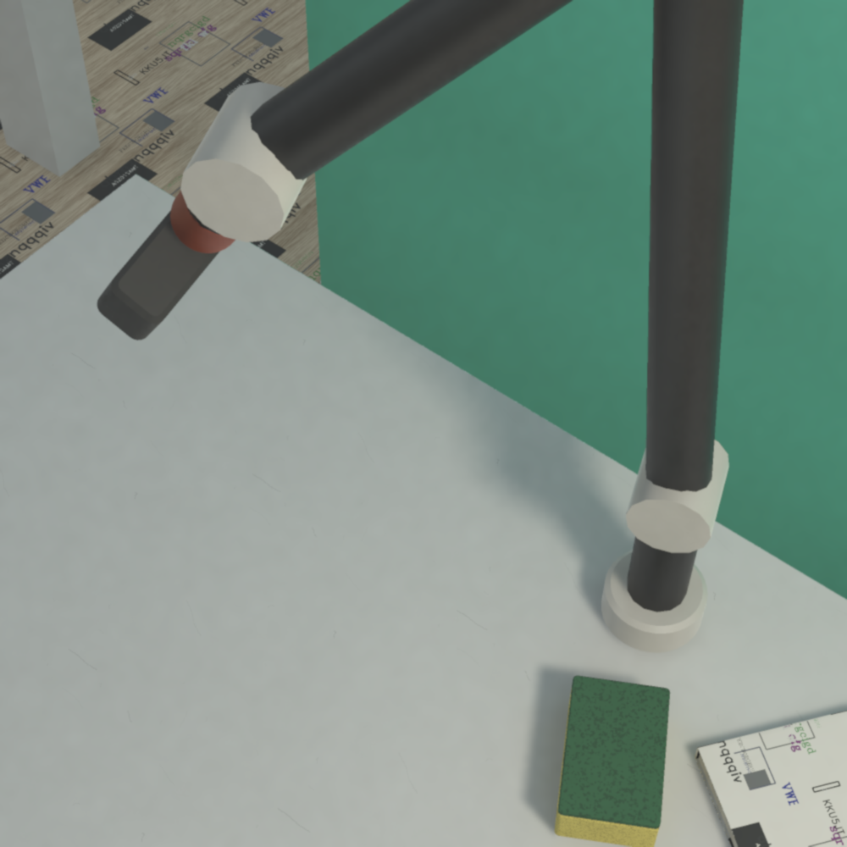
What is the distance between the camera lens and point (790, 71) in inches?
51.83

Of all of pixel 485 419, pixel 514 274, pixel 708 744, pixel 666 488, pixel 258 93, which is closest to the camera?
pixel 258 93

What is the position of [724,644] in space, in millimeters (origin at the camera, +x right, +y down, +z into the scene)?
(224, 164, 1243)

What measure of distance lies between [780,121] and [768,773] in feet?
1.735

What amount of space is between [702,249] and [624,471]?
42.9 cm

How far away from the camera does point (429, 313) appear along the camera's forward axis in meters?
1.865

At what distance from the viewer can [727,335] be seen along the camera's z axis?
1.567 meters

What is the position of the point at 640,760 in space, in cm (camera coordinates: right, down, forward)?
(14.8, 23.0, 114.0)

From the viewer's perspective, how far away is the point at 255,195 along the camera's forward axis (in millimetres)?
867

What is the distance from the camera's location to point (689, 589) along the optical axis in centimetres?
123.1

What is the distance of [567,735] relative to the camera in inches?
45.32

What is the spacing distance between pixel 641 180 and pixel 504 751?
22.47 inches

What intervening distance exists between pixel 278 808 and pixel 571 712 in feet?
0.702

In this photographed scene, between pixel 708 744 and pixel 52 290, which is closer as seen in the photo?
pixel 708 744

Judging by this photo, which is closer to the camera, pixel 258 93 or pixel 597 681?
pixel 258 93

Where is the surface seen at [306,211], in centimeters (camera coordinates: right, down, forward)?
(-16.8, -30.4, 239.6)

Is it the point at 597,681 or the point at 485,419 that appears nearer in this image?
the point at 597,681

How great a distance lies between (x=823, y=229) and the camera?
4.598 feet

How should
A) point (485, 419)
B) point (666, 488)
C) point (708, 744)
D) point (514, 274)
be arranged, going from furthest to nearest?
point (514, 274)
point (485, 419)
point (708, 744)
point (666, 488)

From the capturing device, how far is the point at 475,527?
1.306 m

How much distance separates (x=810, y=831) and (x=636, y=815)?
12.3 centimetres

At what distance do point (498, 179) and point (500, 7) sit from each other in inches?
32.85

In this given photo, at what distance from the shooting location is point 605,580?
1.240 meters
